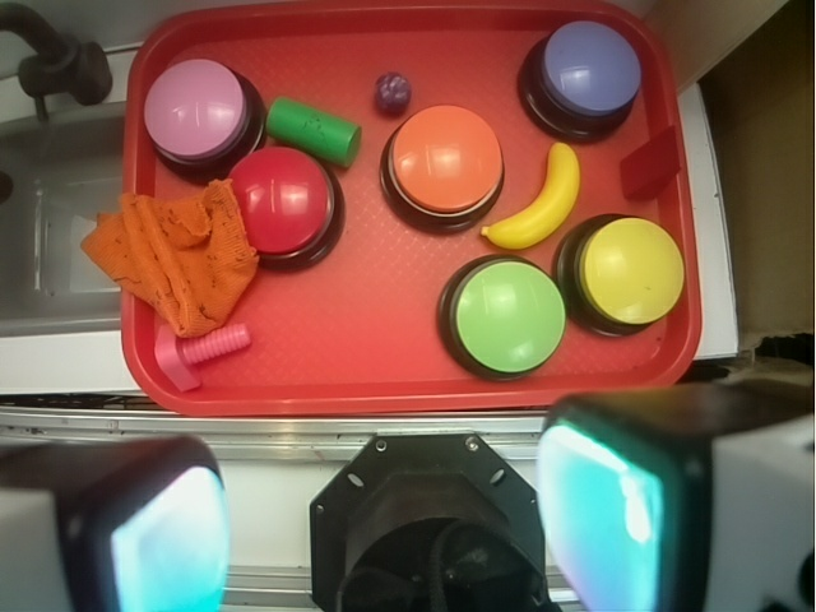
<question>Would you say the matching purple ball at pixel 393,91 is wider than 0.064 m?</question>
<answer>no</answer>
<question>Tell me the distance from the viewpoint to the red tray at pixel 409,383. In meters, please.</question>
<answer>0.296 m.</answer>
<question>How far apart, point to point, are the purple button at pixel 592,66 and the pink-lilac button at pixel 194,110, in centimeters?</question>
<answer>27.6 cm</answer>
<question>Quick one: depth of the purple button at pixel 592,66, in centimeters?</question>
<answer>Depth: 28.0 cm.</answer>
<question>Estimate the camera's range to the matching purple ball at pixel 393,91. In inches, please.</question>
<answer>About 11.3 in.</answer>
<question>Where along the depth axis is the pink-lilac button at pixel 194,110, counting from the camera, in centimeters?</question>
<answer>Somewhere near 27.6 cm.</answer>
